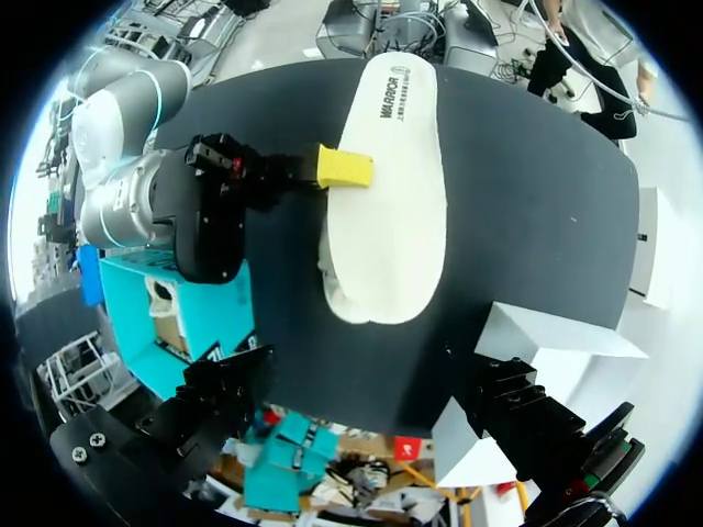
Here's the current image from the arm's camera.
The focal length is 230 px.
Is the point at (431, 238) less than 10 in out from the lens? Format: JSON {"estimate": true}
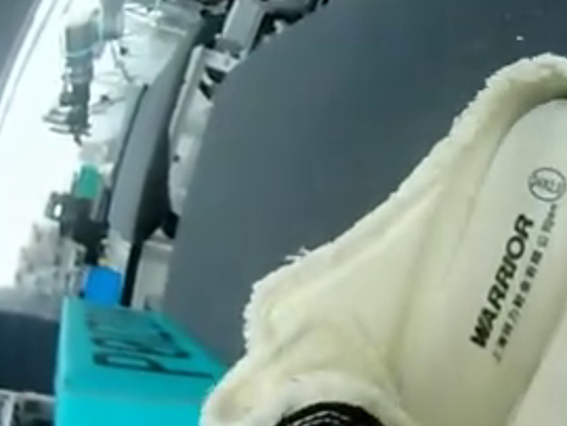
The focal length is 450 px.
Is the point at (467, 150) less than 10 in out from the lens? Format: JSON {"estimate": true}
